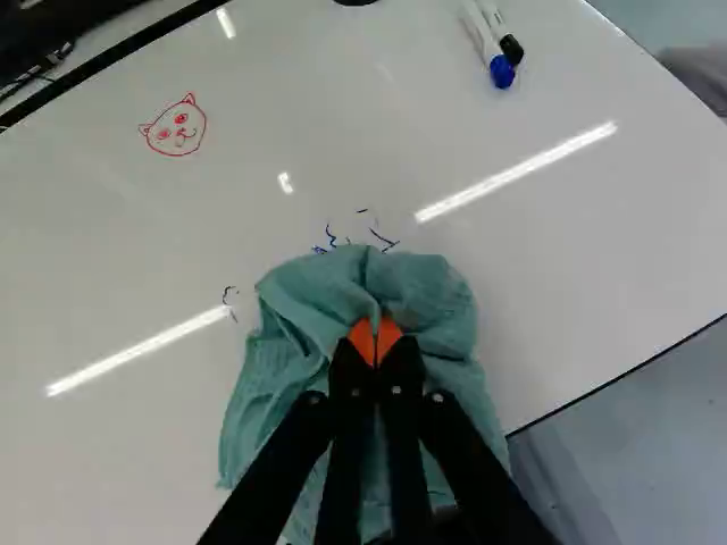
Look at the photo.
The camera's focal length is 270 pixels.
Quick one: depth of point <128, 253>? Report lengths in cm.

It's 27.0 cm away.

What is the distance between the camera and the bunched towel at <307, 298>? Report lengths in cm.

It's about 19.5 cm away.

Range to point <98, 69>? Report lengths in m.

Depth: 0.359 m.

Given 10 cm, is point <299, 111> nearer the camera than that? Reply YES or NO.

NO

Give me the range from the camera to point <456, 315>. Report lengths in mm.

The camera is 184 mm from point <456, 315>.

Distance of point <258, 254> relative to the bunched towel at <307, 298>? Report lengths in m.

Straight line: 0.090 m.

